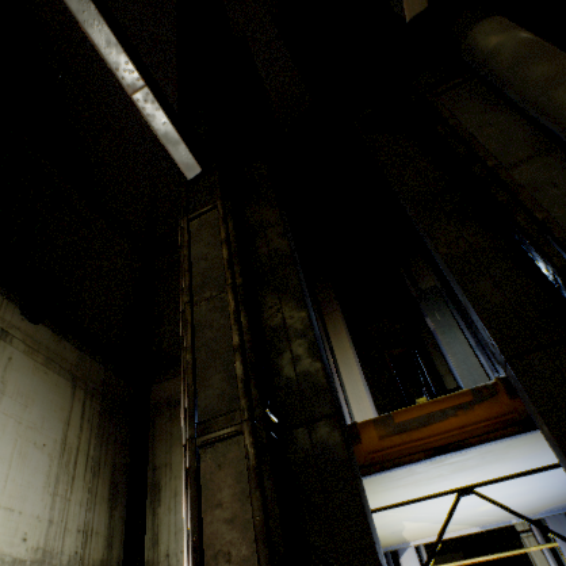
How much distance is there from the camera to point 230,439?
327 cm

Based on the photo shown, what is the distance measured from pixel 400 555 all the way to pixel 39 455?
7465mm

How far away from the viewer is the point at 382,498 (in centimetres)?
409

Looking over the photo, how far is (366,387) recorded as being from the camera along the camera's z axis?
23.9 ft

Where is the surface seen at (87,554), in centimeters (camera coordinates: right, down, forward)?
(-432, 602, 870)

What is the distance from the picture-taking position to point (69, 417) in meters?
9.90

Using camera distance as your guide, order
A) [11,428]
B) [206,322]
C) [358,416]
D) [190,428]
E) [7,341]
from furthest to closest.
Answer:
[7,341]
[11,428]
[358,416]
[206,322]
[190,428]

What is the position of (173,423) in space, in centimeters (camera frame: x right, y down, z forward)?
(-315, 406, 1183)

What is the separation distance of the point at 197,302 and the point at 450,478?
288 centimetres

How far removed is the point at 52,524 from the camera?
8.19 m

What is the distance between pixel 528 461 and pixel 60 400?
9713 millimetres

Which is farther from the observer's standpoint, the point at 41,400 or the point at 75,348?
the point at 75,348

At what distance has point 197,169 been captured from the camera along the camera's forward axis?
5.87 metres

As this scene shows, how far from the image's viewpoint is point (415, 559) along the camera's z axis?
5.41m

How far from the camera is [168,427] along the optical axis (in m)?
11.8

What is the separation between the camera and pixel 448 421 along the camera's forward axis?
3.51 meters

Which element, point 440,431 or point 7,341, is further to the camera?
point 7,341

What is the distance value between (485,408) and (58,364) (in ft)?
32.9

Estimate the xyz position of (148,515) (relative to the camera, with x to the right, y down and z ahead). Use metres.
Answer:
(-3.46, 5.97, 10.32)

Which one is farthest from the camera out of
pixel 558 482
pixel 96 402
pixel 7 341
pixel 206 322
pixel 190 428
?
pixel 96 402

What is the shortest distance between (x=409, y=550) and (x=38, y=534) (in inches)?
278

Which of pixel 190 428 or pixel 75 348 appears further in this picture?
pixel 75 348

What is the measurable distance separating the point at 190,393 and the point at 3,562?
6739mm
